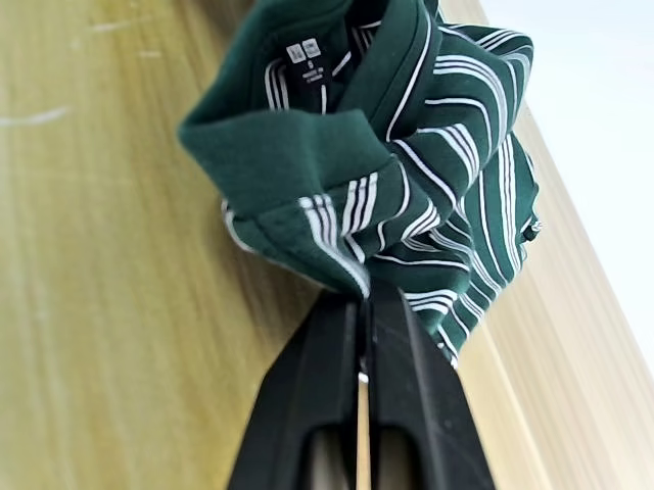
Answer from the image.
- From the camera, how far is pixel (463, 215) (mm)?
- approximately 162 mm
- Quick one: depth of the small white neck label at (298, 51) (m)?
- approximately 0.111 m
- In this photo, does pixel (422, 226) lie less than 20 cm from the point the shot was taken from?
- yep
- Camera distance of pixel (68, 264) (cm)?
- approximately 9.3 cm
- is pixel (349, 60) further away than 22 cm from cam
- nope
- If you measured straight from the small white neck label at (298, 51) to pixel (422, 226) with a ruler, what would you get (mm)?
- approximately 78 mm
